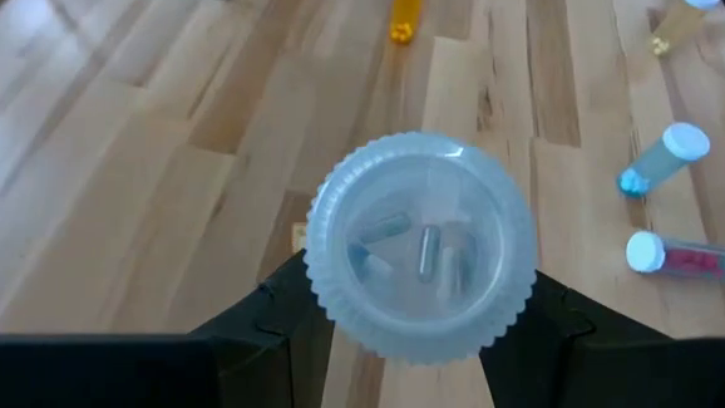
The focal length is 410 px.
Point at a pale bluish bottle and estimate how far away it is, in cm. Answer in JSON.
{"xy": [680, 150], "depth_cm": 26.4}
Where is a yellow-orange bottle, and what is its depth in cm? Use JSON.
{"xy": [407, 1], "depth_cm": 34.4}
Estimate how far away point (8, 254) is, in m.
0.253
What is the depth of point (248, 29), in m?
0.374
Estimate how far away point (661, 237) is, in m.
0.269
